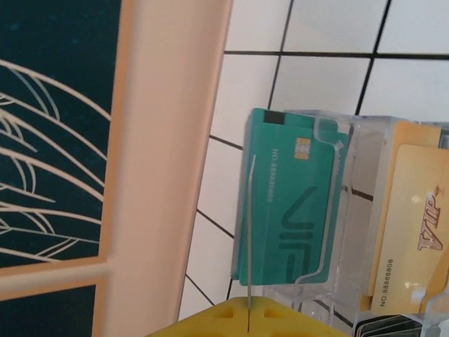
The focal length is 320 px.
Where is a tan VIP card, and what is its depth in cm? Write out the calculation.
Pixel: (430, 176)
Endpoints: (403, 313), (435, 147)
Apparent size = √((435 − 403)² + (313 − 147)²) = 169 px
Physical size ≈ 8.5 cm
Depth = focal length × physical size ÷ apparent size = 320 × 8.5 ÷ 169 = 16.1 cm
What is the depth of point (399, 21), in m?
0.218
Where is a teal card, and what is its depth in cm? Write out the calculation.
Pixel: (297, 174)
Endpoints: (277, 283), (300, 115)
Apparent size = √((300 − 277)² + (283 − 115)²) = 170 px
Physical size ≈ 9.0 cm
Depth = focal length × physical size ÷ apparent size = 320 × 9.0 ÷ 170 = 16.9 cm
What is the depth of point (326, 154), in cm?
17.2
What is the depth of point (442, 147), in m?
0.159
